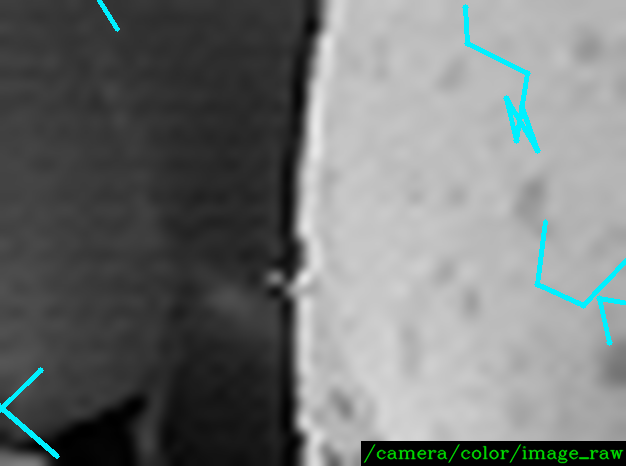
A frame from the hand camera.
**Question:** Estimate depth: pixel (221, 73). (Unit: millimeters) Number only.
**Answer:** 326

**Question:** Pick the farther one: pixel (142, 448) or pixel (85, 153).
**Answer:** pixel (85, 153)

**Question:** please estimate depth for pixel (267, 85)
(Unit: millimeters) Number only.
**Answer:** 316

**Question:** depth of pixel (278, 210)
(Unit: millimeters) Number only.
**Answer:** 329

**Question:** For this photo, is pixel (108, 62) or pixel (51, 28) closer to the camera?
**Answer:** pixel (108, 62)

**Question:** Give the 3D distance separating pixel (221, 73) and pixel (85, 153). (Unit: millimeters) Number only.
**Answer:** 122

